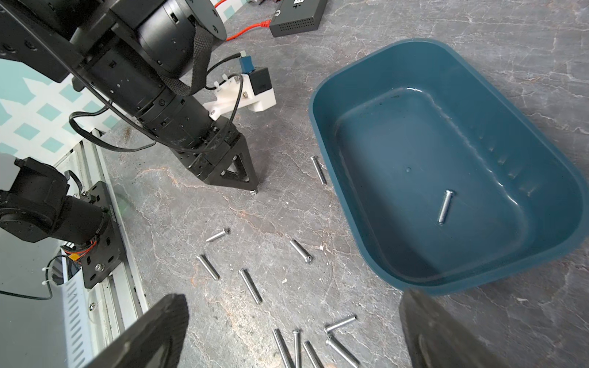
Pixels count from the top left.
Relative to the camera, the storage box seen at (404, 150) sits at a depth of 29.9 centimeters.
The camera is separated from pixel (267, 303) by 28.3 centimeters.
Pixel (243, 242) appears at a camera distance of 32.6 centimeters.
